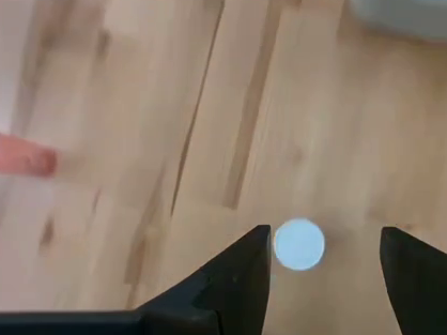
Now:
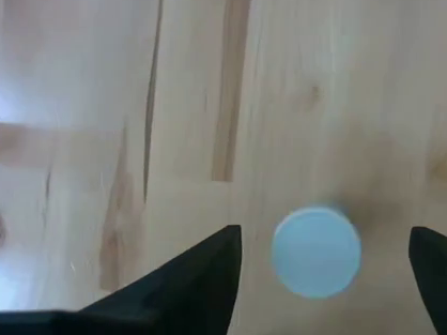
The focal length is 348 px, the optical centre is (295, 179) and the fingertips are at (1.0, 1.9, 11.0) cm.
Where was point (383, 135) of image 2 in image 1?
[341, 185]
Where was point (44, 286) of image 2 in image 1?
[78, 281]
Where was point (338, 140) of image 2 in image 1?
[312, 186]
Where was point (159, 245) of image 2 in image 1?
[177, 252]
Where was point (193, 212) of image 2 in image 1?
[205, 228]
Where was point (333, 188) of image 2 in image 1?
[306, 217]
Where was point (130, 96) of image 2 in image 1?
[171, 143]
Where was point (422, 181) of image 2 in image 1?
[364, 217]
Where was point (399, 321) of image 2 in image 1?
[349, 311]
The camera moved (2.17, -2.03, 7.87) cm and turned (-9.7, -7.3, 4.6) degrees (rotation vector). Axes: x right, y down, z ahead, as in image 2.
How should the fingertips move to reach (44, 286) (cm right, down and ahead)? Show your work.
Same point in image 1: (78, 281)
Lens distortion: small
Corrected for the turn = (78, 281) rotated by (9.7, 7.3, -4.6) degrees = (147, 229)
Disparity in x = 147 - 44 = 103 px
Pixels from centre = 147 - 295 = -148 px
Depth = (focal length * move right - pixels from centre * move ahead) / disparity = (348 * 2.17 - (-148) * 7.87) / 103 = (755.16 - (-1164.76)) / 103 = 1919.92 / 103 = 18.6 cm
Right of the camera ≈ -13.7 cm
Down from the camera ≈ 5.8 cm
Offset = (right, down, depth) - fingertips = (-13.7, 5.8, 18.6) - (1.0, 1.9, 11.0) = (-14.7, 3.9, 7.6) cm
If I closed now, would that point be between the fingertips? no
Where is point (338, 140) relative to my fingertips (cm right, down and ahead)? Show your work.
Same point in image 1: (312, 186)
Lens distortion: small
Corrected for the turn = (312, 186) rotated by (9.7, 7.3, -4.6) degrees = (356, 123)
Disparity in x = 356 - 338 = 18 px
Pixels from centre = 356 - 295 = 61 px
Depth = (focal length * move right - pixels from centre * move ahead) / disparity = (348 * 2.17 - 61 * 7.87) / 18 = (755.16 - 480.07) / 18 = 275.09 / 18 = 15.3 cm
Right of the camera = (x - centre x) * depth / focal length = (338 - 295) * 15.3 / 348 = 1.9 cm
Down from the camera = (y - centre y) * depth / focal length = (140 - 179) * 15.3 / 348 = -1.7 cm
Offset = (right, down, depth) - fingertips = (1.9, -1.7, 15.3) - (1.0, 1.9, 11.0) = (0.9, -3.6, 4.3) cm
If I closed now, would that point be between the fingertips? no
